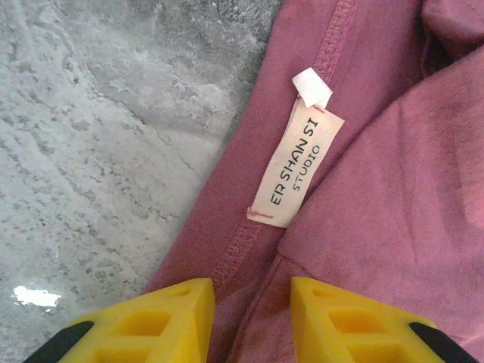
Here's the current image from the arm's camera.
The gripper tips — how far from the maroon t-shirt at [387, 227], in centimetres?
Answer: 5.6 centimetres
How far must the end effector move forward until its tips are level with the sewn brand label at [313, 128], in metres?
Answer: 0.027 metres
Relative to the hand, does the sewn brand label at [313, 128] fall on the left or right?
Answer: right
